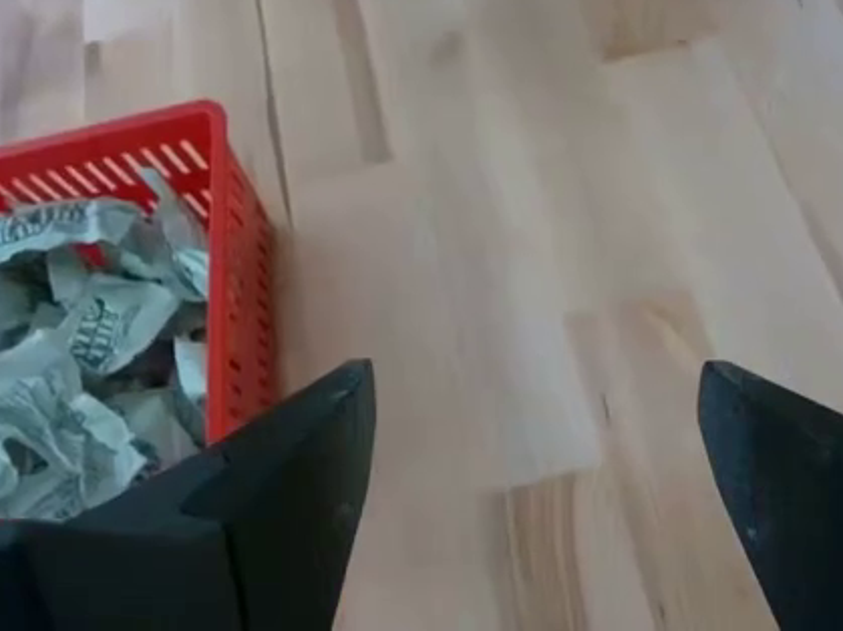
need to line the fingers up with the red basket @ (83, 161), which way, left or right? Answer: left
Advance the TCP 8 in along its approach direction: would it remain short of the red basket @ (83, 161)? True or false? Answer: False.
